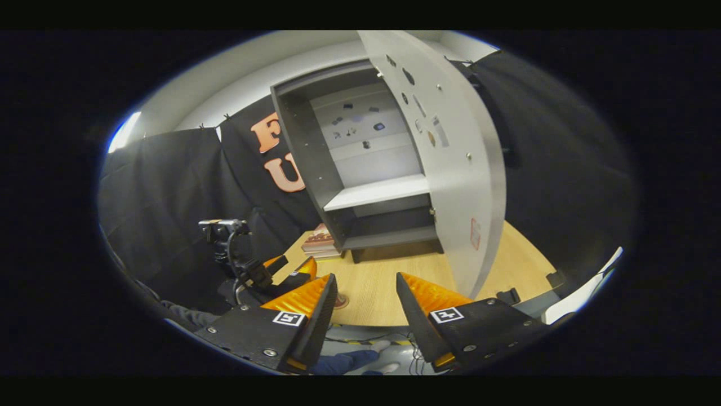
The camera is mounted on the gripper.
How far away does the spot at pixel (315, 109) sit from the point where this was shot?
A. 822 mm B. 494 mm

A

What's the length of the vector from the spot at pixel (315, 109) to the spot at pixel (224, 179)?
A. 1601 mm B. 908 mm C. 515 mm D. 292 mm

B

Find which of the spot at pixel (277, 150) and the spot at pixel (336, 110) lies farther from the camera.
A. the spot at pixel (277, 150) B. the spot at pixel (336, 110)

A

